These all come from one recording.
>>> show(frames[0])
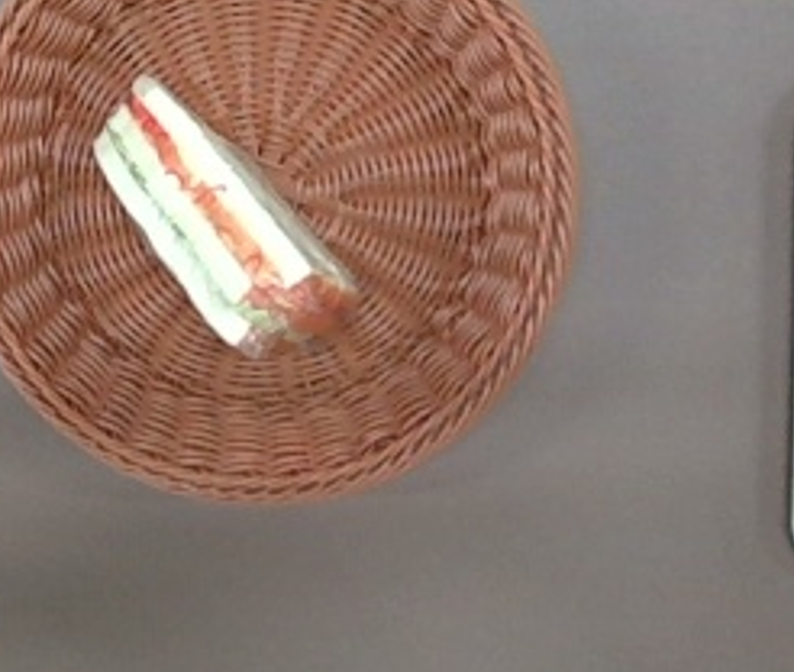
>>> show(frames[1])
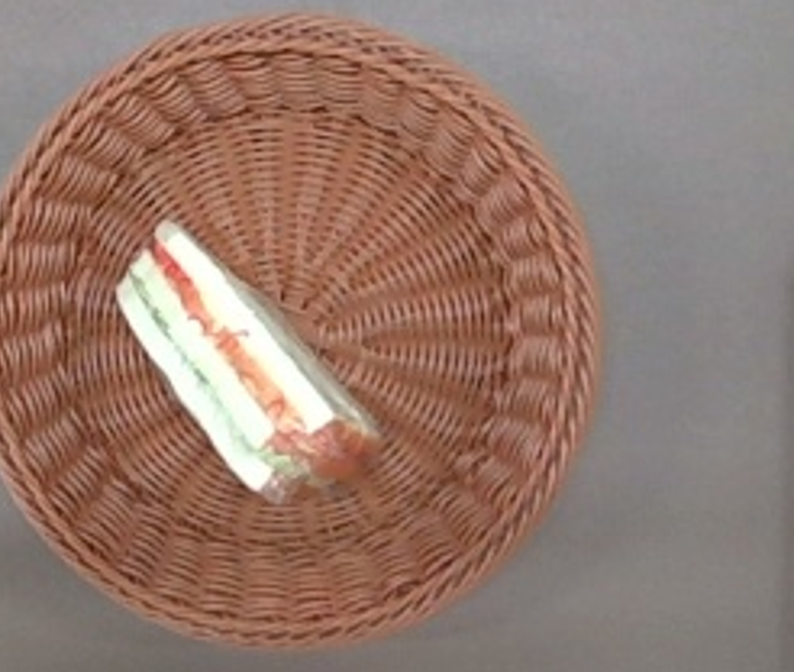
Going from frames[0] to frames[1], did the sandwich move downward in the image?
yes
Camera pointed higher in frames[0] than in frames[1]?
no
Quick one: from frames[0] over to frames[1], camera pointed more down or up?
up
